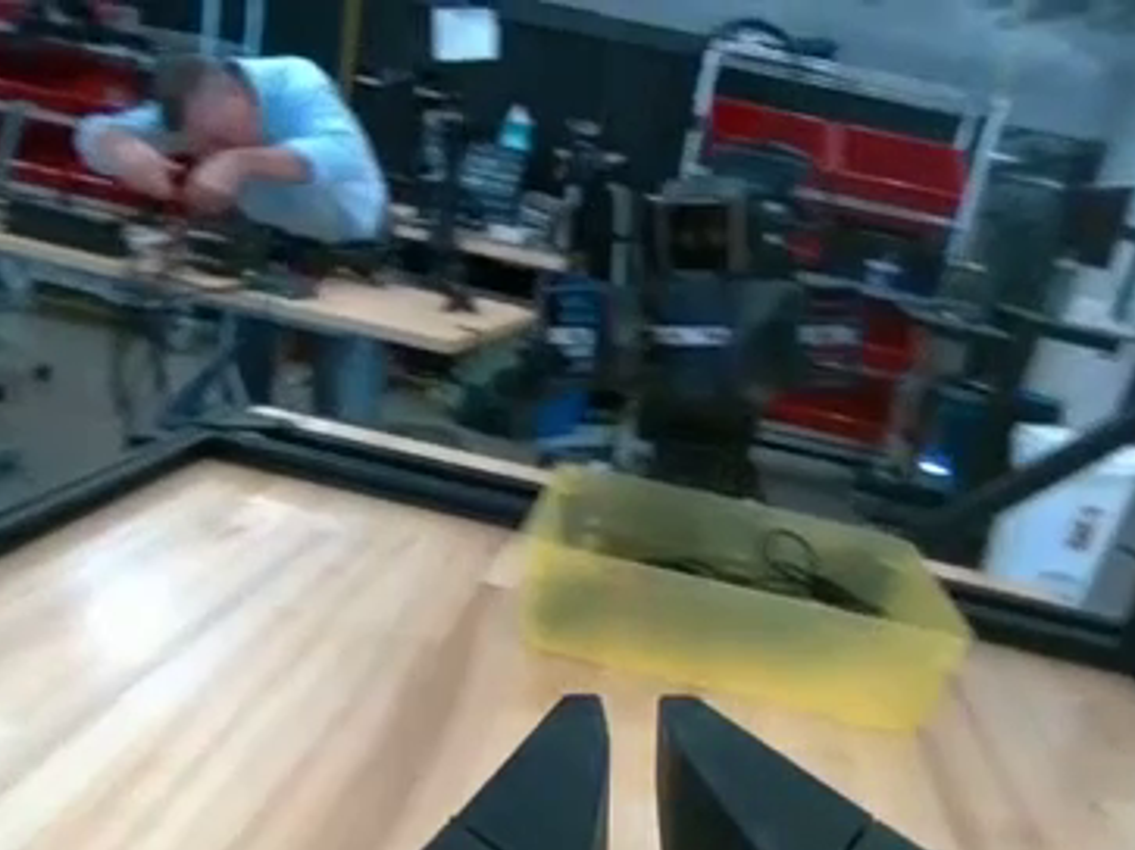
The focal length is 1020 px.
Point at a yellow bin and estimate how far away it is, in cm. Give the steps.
Location: (623, 595)
Edges: (528, 549), (963, 649)
Apparent size = sqrt((963 - 528)^2 + (649 - 549)^2) = 446 px
Physical size ≈ 24.4 cm
Distance = focal length * physical size / apparent size = 1020 * 24.4 / 446 = 55.8 cm
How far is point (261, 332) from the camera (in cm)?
248.6
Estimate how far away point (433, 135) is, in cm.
278.3
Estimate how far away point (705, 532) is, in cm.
73.5
